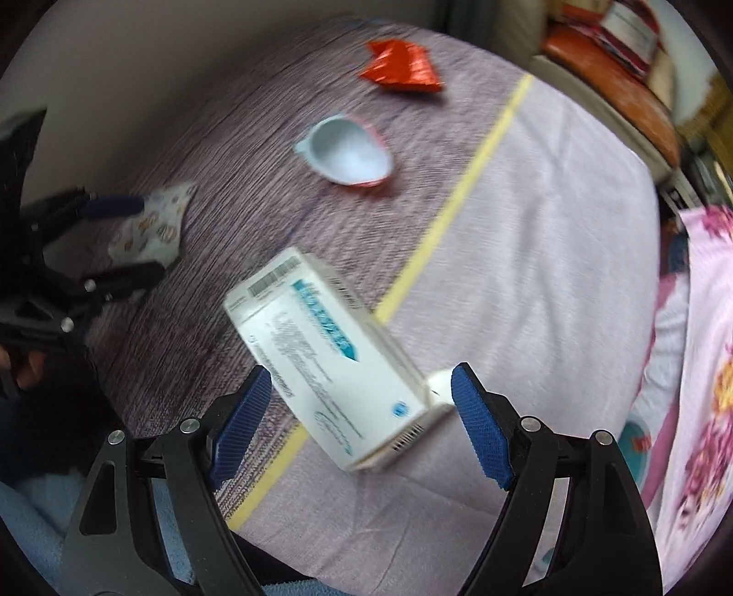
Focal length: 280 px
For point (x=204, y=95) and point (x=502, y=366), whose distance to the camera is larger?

point (x=204, y=95)

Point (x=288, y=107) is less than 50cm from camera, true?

yes

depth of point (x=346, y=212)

19.9cm

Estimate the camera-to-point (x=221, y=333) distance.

18.1cm

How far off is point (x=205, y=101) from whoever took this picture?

23.9cm

